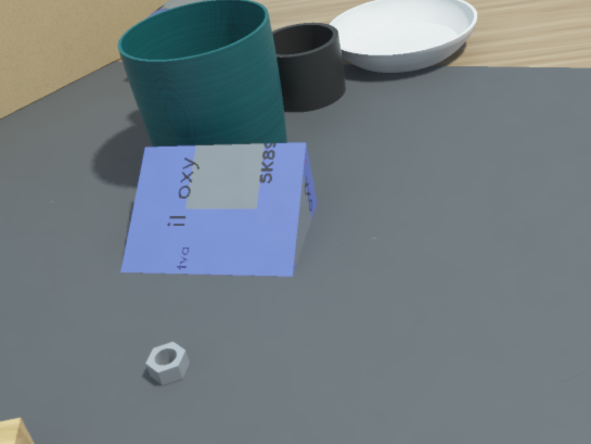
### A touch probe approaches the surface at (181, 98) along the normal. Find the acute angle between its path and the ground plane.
2°

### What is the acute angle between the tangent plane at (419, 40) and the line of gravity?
90°

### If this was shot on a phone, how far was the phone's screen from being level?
55°

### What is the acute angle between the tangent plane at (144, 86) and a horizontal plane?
88°

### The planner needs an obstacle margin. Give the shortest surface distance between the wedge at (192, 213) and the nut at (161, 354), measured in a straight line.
5 centimetres

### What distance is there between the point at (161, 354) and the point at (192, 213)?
7 centimetres

